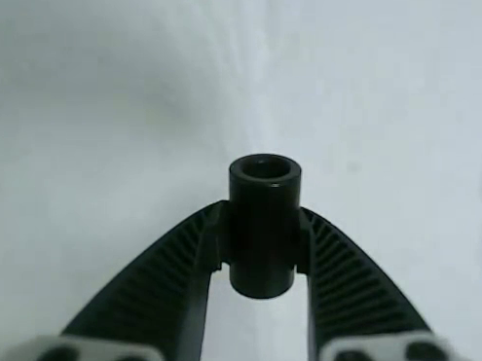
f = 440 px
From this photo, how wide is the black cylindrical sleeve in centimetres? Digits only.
2.0
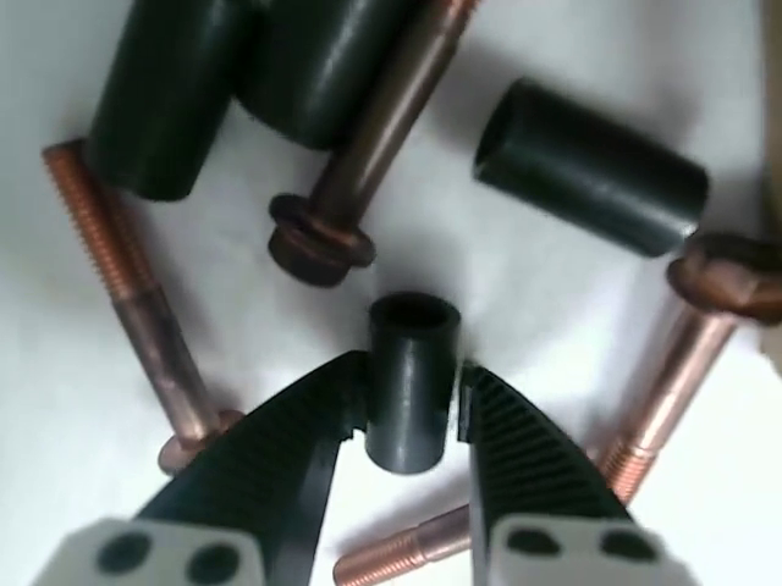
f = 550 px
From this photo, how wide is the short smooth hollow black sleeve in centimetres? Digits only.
1.8
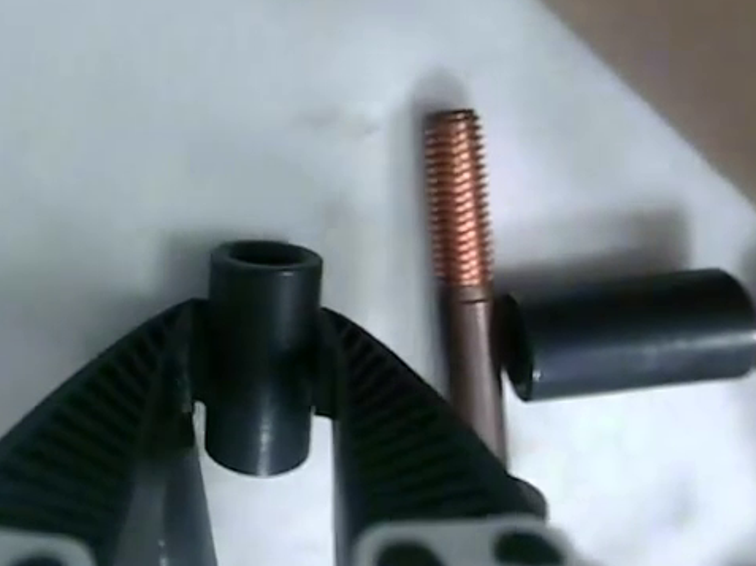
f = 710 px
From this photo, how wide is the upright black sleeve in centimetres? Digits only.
1.8
